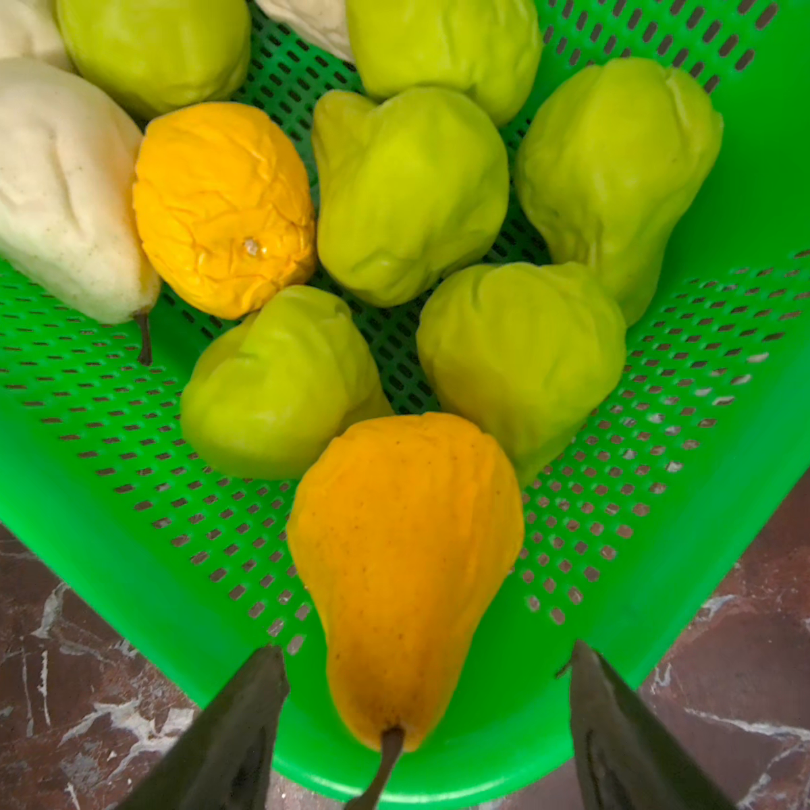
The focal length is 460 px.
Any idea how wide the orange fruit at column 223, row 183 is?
5.8 centimetres

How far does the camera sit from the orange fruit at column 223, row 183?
15.3 centimetres

